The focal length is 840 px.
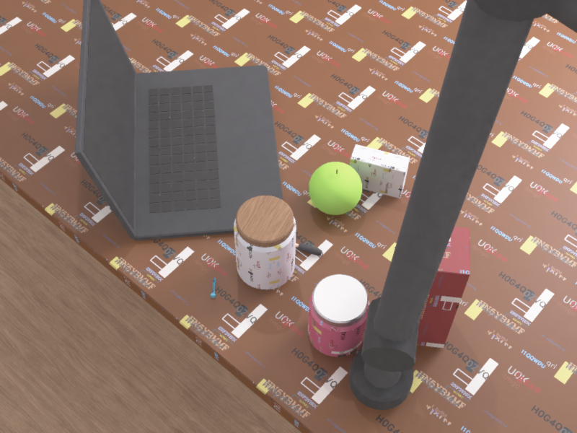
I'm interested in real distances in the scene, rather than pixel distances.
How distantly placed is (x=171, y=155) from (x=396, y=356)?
0.552m

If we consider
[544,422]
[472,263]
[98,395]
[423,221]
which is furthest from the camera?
[98,395]

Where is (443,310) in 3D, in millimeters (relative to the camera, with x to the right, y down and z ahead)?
(205, 124, 1112)

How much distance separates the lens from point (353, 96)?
58.07 inches

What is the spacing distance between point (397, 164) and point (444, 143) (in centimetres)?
58.6

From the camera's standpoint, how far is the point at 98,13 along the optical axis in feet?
4.339

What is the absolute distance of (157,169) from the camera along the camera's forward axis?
1361 millimetres

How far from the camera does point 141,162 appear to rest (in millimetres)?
1370

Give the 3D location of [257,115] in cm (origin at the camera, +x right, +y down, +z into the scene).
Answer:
(-5.2, -17.2, 143.1)

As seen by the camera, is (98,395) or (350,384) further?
(98,395)

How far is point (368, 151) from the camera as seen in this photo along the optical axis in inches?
51.80

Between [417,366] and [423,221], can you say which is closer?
[423,221]

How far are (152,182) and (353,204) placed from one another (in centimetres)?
32.2

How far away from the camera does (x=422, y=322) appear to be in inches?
45.05

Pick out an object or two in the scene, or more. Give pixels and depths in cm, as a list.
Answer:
- plug (309, 249): 127.9 cm
- jar (337, 315): 111.2 cm

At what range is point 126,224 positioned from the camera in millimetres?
1256

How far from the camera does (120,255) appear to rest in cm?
128.2

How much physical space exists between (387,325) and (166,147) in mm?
563
